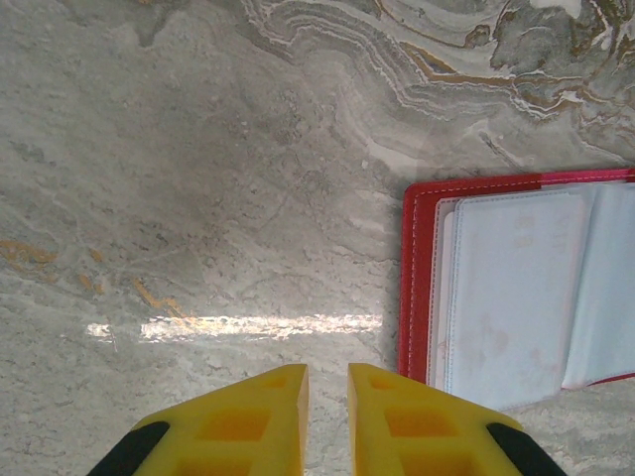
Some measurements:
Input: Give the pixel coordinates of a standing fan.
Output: not visible
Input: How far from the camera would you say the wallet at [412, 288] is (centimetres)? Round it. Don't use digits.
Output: fourteen centimetres
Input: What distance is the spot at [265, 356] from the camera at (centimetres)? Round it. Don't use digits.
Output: fourteen centimetres
